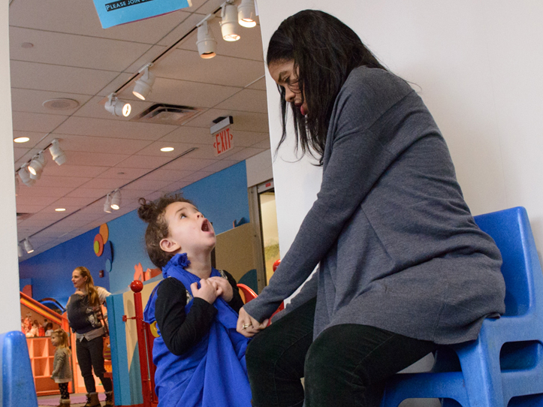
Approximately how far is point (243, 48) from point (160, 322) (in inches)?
136

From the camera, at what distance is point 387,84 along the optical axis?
1620 millimetres

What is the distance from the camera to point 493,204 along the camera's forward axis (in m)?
1.98

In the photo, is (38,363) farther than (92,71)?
Yes

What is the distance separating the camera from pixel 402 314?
142cm

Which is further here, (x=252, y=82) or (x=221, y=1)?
(x=252, y=82)

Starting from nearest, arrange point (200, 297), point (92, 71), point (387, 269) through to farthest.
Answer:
point (387, 269), point (200, 297), point (92, 71)

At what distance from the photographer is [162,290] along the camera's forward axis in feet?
5.93

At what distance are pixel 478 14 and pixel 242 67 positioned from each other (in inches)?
134

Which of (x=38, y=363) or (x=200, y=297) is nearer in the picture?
(x=200, y=297)

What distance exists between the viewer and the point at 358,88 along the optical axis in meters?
1.59

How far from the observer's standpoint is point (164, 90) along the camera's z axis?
5.77 m

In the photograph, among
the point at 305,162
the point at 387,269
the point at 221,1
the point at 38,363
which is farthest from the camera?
the point at 38,363

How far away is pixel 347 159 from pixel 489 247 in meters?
0.34

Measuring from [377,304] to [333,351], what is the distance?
0.43ft

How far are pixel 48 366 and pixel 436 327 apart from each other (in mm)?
8798

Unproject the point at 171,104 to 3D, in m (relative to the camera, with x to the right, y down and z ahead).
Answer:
(-0.82, -0.80, 6.11)

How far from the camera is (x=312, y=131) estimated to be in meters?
1.77

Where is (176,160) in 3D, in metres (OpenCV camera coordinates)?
(-1.01, -0.45, 7.89)

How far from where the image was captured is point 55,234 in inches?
469

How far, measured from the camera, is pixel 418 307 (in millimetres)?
1419

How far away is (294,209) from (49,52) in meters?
3.12

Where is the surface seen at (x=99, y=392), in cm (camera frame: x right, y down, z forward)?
(-226, 248, 947)
